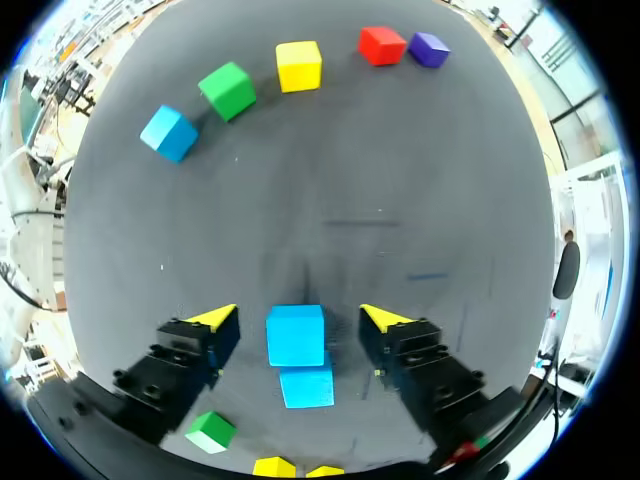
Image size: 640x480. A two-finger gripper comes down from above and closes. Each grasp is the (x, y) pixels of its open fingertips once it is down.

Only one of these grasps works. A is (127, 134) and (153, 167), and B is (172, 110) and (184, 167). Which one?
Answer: B

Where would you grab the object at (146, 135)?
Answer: [[149, 146], [202, 126]]

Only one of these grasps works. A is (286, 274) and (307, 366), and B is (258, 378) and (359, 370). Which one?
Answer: B

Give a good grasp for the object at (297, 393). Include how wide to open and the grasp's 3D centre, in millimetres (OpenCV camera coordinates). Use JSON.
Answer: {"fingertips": [[260, 354], [345, 344]], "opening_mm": 56, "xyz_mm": [-2, 76, 121]}

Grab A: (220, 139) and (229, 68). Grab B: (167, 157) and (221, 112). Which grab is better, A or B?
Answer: A

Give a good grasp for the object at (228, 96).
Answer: [[202, 117], [258, 79]]

